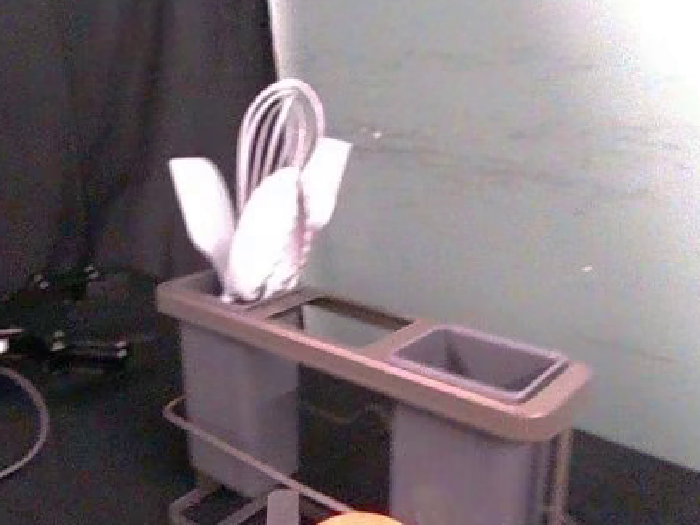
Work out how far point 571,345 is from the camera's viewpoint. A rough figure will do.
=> 0.87m
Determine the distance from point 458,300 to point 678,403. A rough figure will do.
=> 0.30m
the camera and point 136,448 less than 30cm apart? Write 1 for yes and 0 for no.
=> 0
